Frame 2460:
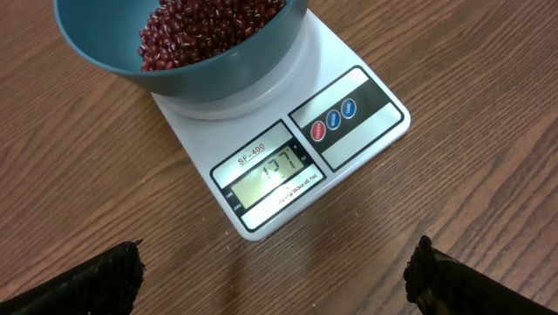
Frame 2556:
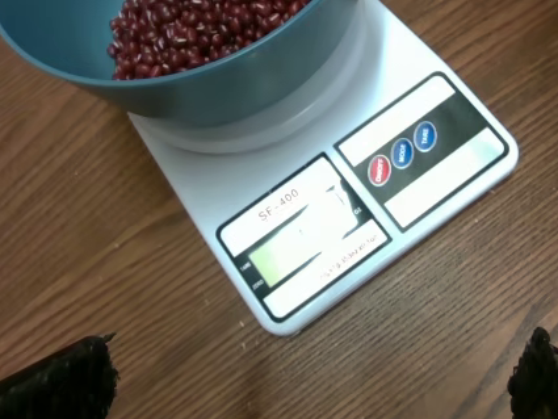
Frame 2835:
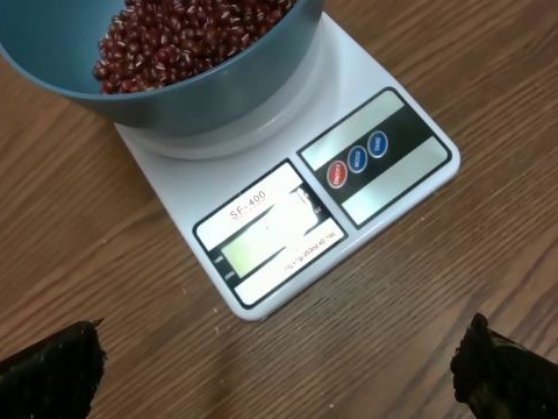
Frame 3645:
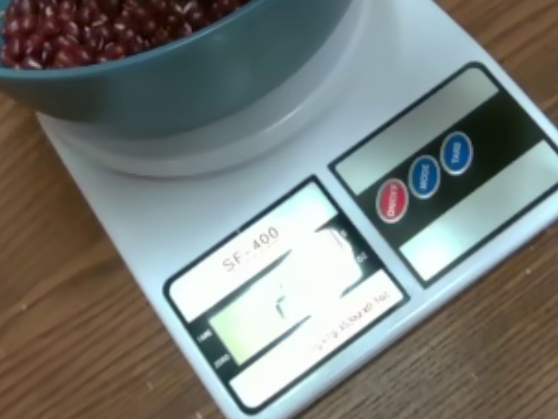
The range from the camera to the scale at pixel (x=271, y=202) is 21.5cm.
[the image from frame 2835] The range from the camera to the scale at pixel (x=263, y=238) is 20.5cm.
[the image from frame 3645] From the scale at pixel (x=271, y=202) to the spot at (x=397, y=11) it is 8.9cm.
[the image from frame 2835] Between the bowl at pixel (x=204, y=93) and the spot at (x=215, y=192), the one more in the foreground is the bowl at pixel (x=204, y=93).
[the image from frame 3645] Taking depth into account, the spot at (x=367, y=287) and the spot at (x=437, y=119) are 6.6cm apart.
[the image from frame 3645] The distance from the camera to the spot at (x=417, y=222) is 20.5cm.
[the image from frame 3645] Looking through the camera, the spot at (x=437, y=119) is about 21.5cm away.
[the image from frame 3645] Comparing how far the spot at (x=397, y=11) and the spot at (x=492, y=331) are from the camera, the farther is the spot at (x=397, y=11).
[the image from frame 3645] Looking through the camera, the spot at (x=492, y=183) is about 20.6cm away.
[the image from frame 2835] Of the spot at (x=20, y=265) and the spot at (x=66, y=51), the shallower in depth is the spot at (x=66, y=51).
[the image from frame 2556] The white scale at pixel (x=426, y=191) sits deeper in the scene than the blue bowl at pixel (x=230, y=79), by 4.6cm.
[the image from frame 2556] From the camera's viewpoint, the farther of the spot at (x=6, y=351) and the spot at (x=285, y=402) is the spot at (x=6, y=351).
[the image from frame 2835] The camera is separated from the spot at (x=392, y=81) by 21.8cm.
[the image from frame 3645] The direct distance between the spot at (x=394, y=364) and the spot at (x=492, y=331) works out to 3.6cm.
